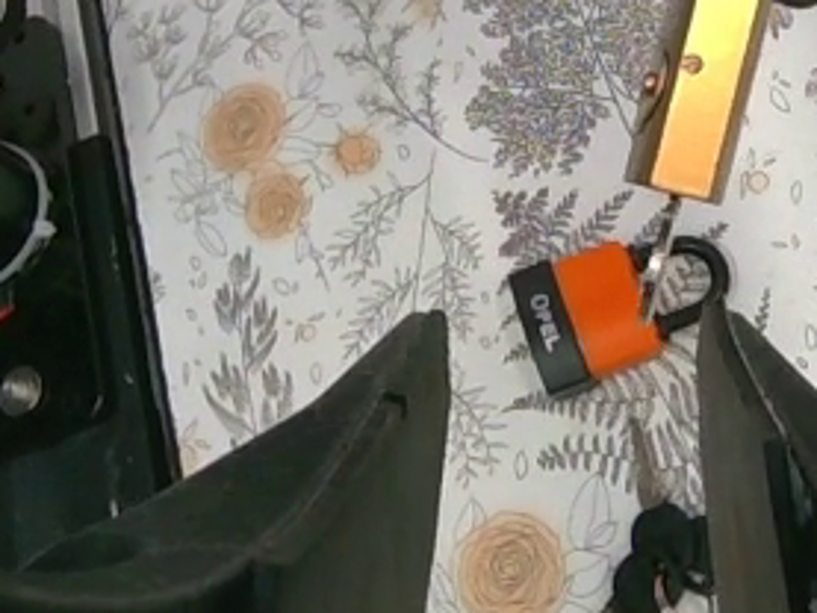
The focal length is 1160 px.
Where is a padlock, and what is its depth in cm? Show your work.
Pixel: (579, 305)
Edges: (609, 247), (645, 359)
Span in the image = √((645 − 609)² + (359 − 247)²) = 118 px
Real span ≈ 4.0 cm
Depth = focal length × real span / span in the image = 1160 × 4.0 / 118 = 39.3 cm
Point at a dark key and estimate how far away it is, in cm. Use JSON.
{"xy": [632, 585], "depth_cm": 36.7}
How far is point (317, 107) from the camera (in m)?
0.476
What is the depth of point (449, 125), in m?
0.455
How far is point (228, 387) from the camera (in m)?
0.443
